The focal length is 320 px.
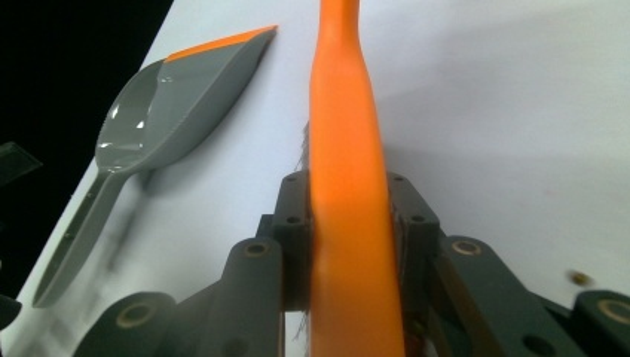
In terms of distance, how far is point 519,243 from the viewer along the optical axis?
105mm

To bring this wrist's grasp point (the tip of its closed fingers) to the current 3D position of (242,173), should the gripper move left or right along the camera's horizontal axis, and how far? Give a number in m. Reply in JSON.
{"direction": "left", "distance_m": 0.055}

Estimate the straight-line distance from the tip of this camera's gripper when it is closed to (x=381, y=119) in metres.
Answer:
0.062

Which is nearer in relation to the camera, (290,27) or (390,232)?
(390,232)

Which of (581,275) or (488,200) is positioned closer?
(581,275)

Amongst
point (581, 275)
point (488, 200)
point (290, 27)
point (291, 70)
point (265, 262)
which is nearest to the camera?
point (265, 262)

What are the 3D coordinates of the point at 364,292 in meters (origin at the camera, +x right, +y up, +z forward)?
(0.012, -0.026, 0.074)

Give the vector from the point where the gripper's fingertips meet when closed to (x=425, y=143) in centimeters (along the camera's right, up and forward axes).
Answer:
(3.9, 2.1, 2.6)

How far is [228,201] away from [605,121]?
18.3cm

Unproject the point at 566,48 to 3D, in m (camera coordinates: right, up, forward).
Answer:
(0.094, 0.048, 0.119)

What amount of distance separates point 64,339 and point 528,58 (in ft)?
1.200

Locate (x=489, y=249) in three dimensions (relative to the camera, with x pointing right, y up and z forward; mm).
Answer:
(37, -15, 69)

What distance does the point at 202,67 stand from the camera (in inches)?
11.68

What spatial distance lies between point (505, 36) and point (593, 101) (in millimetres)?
46

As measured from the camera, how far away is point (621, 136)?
0.327 feet

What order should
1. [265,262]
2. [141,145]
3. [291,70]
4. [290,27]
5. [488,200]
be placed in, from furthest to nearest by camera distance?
[141,145]
[290,27]
[291,70]
[488,200]
[265,262]

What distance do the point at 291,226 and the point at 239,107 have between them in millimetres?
183

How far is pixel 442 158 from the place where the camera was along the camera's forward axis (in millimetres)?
131

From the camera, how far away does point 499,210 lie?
11.2 cm

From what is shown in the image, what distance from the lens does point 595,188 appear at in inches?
3.88

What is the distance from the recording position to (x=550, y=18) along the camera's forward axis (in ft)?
0.415

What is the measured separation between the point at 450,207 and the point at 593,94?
0.196ft

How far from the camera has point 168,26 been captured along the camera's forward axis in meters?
0.422

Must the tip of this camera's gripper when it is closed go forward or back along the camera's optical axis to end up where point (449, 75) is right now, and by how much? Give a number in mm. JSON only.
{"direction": "forward", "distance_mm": 32}

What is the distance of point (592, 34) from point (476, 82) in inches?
1.54

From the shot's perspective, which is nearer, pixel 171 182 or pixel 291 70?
pixel 291 70

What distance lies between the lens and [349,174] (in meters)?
0.085
